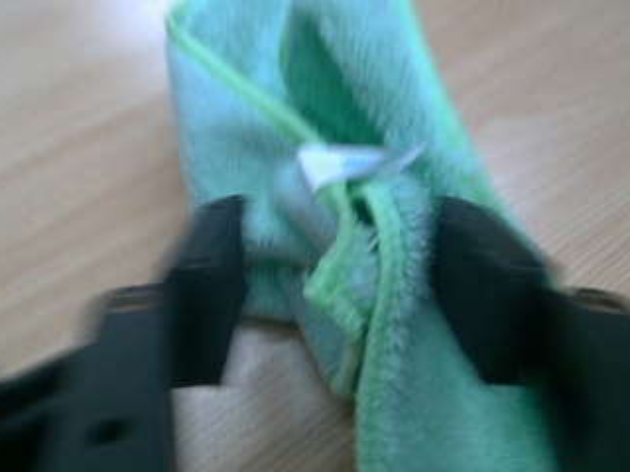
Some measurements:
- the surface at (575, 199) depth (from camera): 0.173 meters
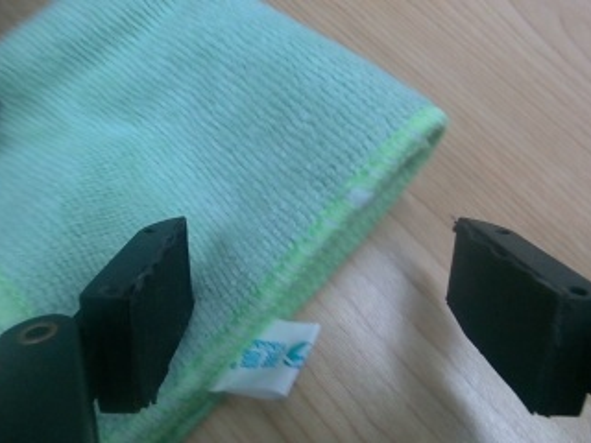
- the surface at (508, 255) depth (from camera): 0.077 meters
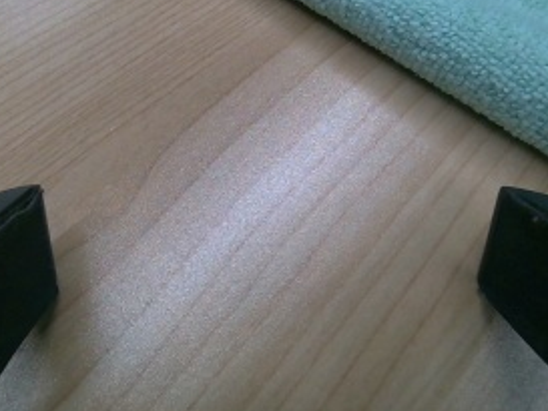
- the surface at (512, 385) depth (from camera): 0.093 meters
